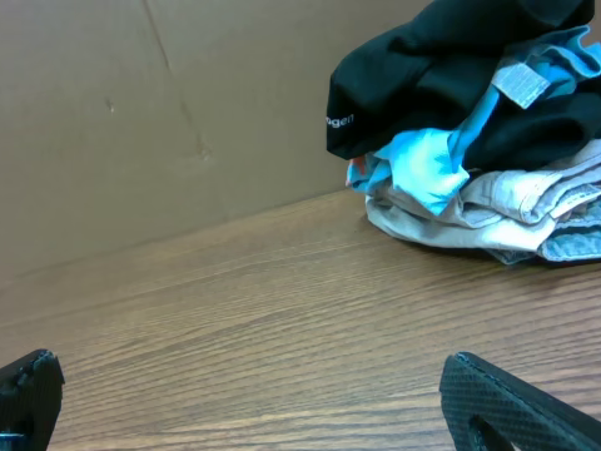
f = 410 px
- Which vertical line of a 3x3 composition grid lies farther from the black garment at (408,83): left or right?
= left
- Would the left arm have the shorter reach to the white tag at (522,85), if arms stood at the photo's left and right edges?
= no
